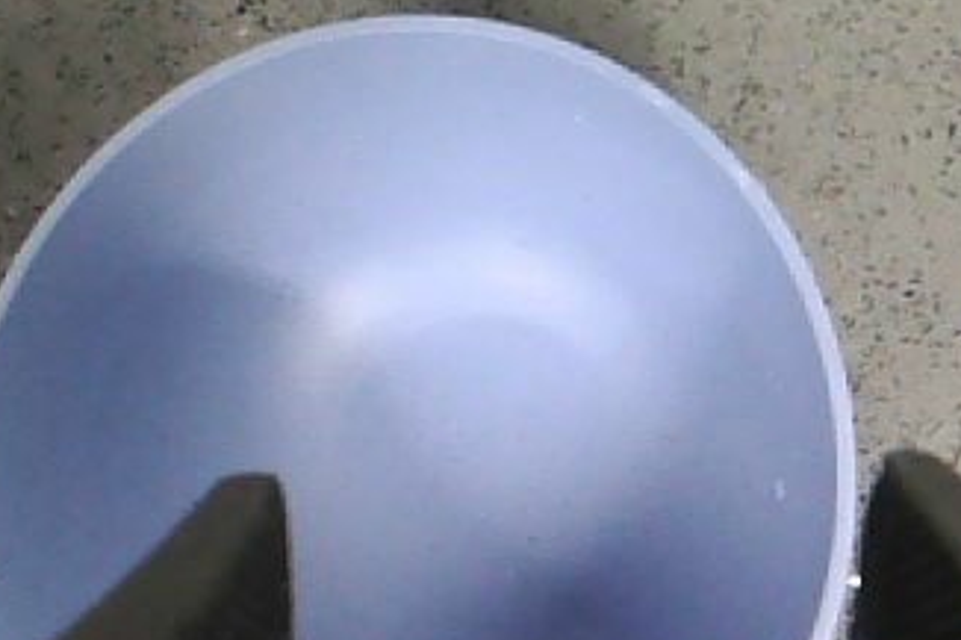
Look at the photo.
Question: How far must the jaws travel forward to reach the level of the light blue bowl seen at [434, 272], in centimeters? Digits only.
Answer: 18.1

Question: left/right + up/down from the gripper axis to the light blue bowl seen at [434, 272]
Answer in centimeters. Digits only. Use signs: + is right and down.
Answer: -3.0, 5.6

